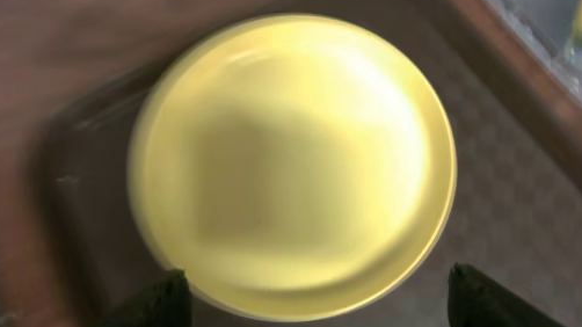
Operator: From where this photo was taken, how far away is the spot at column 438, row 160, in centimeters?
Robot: 21.6 cm.
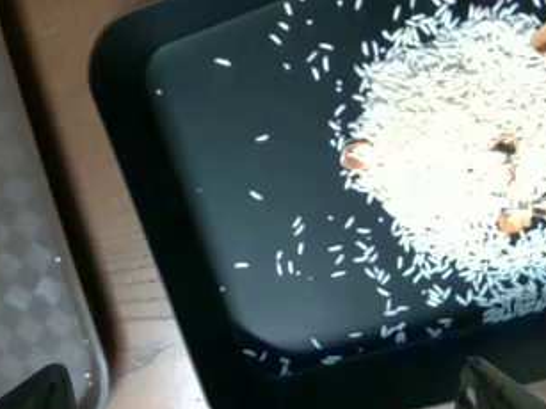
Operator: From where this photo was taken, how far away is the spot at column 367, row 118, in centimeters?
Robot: 25.2 cm.
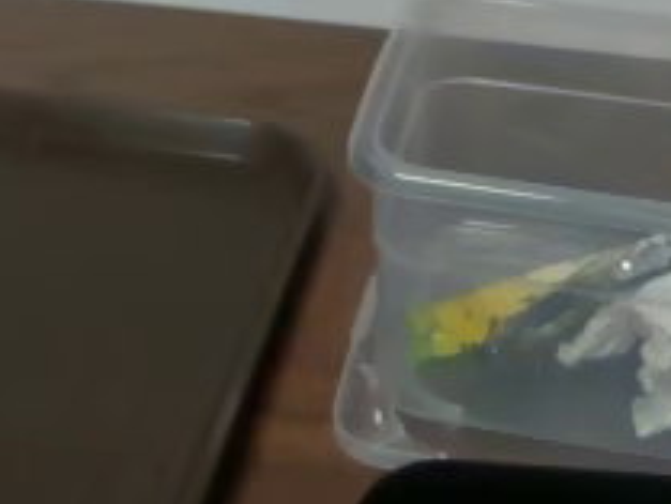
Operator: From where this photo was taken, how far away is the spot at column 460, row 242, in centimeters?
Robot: 28.9 cm.
